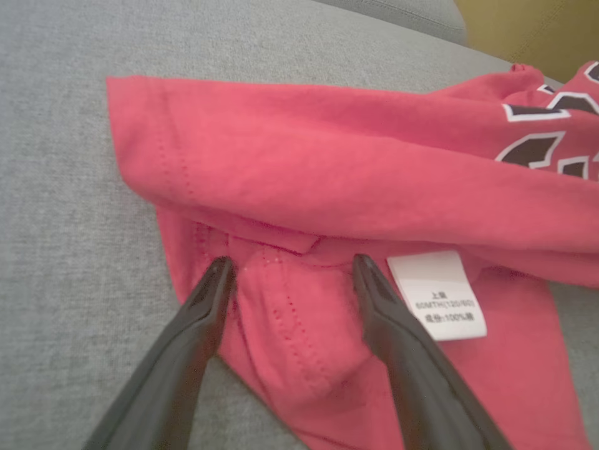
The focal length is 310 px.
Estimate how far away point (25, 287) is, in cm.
8.6
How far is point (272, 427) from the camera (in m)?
0.089
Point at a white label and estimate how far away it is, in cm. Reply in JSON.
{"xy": [430, 277], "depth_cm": 10.6}
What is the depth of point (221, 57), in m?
0.166
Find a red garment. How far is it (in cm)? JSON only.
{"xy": [294, 177], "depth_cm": 9.1}
